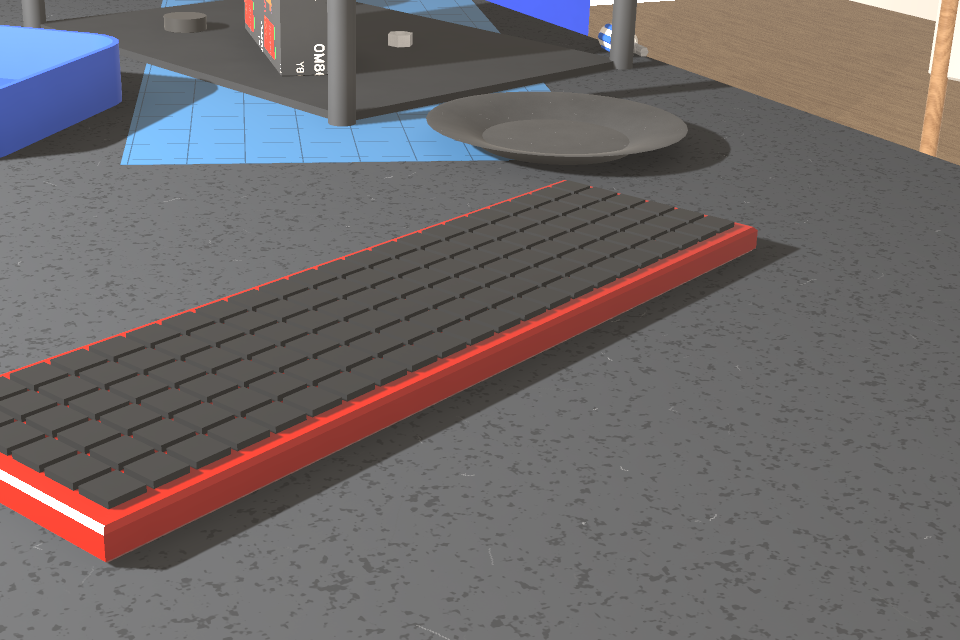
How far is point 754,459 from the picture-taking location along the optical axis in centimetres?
56.0

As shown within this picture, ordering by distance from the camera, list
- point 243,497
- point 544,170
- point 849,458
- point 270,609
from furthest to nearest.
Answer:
point 544,170
point 849,458
point 243,497
point 270,609

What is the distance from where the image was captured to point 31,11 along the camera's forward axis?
4.188 feet

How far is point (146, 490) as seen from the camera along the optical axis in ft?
1.616

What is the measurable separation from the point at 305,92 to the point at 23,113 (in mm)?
221

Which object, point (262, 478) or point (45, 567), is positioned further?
point (262, 478)

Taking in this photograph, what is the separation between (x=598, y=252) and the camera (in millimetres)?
730

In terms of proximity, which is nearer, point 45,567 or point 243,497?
point 45,567

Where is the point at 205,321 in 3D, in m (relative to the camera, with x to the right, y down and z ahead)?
(-0.119, 0.001, 0.628)

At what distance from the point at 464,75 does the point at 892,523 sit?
0.701 m

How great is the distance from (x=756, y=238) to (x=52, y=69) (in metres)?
0.481

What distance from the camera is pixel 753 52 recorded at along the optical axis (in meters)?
5.727

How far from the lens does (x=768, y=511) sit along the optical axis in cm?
52.3

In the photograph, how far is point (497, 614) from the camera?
456 mm

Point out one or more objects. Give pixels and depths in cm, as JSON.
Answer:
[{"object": "keyboard", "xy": [327, 358], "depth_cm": 59.5}, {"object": "nut", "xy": [400, 39], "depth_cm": 123.6}]

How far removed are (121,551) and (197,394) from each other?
0.096 meters

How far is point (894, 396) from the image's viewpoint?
24.36 inches

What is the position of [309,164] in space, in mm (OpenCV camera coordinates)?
(-108, -99, 920)
